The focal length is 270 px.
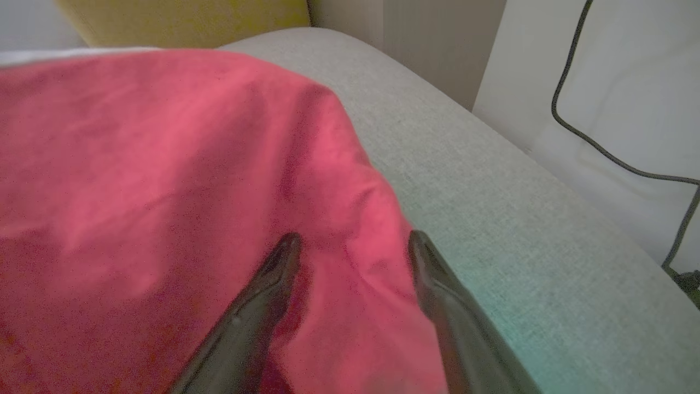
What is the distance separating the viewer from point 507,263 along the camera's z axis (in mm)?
126

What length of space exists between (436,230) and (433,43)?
0.324 meters

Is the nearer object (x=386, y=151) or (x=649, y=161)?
(x=386, y=151)

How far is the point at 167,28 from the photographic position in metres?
0.325

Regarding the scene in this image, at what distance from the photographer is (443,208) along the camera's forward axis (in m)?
0.144

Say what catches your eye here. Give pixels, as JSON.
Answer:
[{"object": "dark cable", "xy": [553, 104]}, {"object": "red garment", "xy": [163, 163]}]

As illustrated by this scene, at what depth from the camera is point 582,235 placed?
0.131 m

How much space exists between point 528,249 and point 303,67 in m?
0.236

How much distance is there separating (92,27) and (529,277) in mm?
505

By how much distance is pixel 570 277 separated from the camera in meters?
0.121

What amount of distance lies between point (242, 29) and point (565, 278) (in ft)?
1.501

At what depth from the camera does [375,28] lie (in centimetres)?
32.9

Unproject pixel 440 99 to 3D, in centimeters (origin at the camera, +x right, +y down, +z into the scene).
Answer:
(6.7, -8.9, 20.0)

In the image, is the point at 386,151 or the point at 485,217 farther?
the point at 386,151

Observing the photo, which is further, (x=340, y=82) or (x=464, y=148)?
(x=340, y=82)

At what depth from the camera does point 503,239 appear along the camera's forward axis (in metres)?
0.132

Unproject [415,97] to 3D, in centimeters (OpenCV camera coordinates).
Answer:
(5.0, -9.3, 20.5)

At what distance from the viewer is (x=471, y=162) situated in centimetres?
16.0
